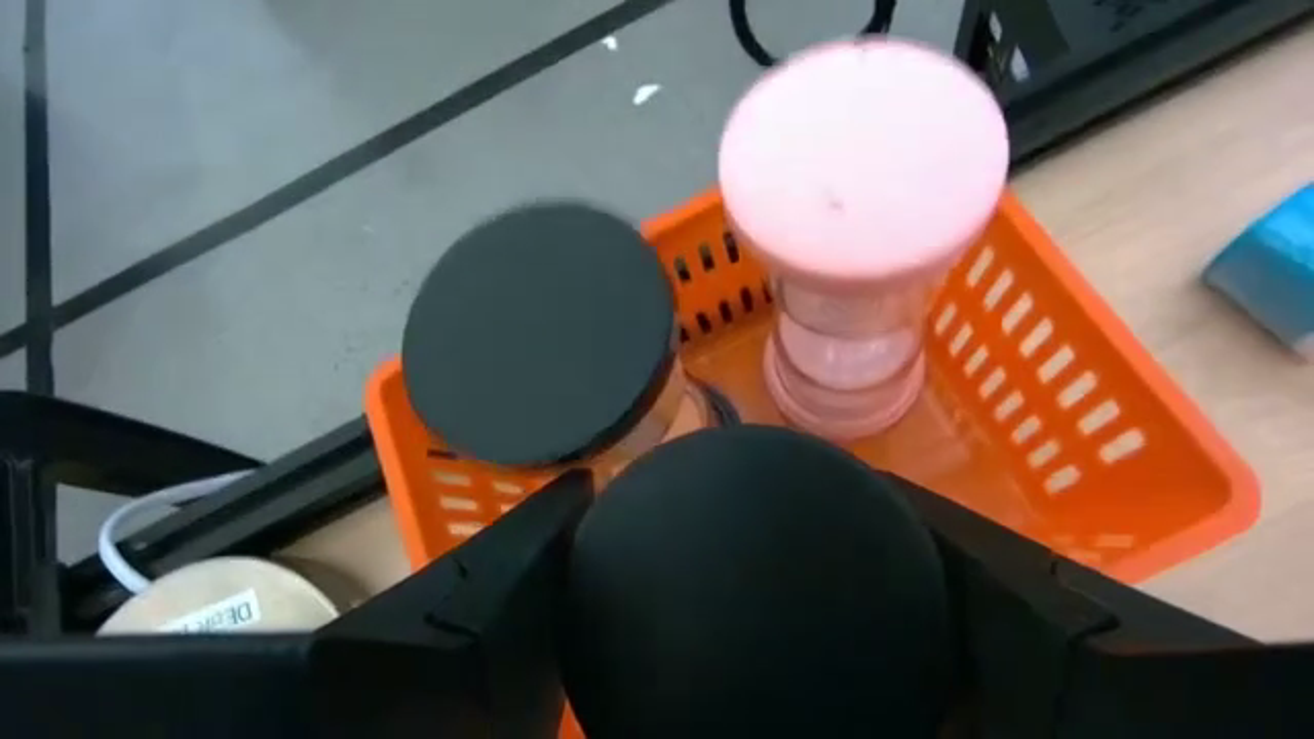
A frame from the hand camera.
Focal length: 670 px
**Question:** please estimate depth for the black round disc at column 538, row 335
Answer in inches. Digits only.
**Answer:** 3.9

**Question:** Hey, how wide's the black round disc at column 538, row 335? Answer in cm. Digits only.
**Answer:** 4.3

